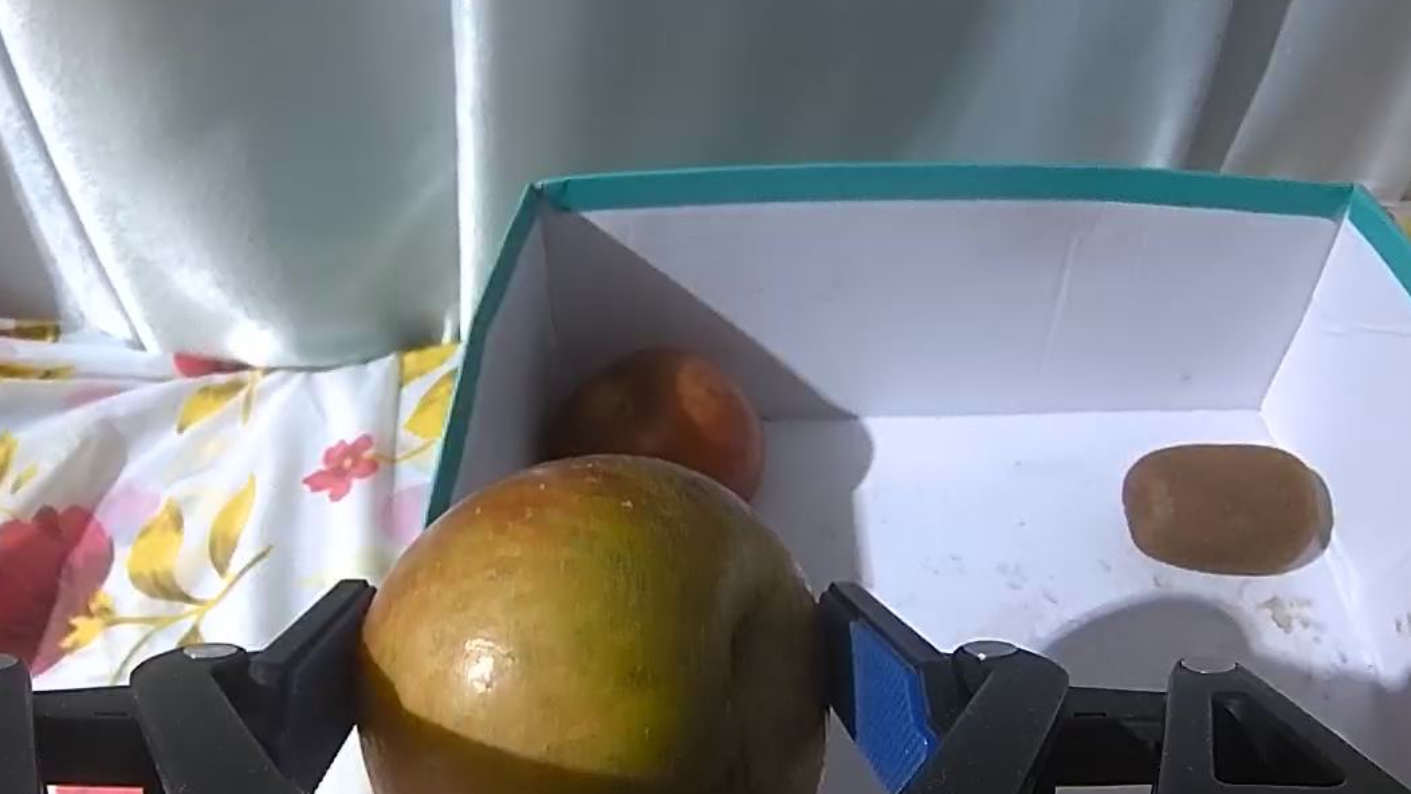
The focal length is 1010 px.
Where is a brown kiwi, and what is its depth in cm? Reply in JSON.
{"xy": [1226, 510], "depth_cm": 28.0}
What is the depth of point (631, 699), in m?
0.10
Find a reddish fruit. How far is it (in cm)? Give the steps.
Position in the image: (667, 413)
Opposite edges: (569, 395), (762, 436)
Apparent size = √((762 - 569)² + (436 - 395)²) = 197 px
True size ≈ 6.2 cm
Distance from the camera = focal length · true size / apparent size = 1010 · 6.2 / 197 = 31.8 cm
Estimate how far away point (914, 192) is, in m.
0.29
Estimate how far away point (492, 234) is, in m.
0.36
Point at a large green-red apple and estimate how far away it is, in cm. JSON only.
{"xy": [593, 668], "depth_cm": 10.2}
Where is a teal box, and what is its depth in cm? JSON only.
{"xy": [928, 188], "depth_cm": 29.3}
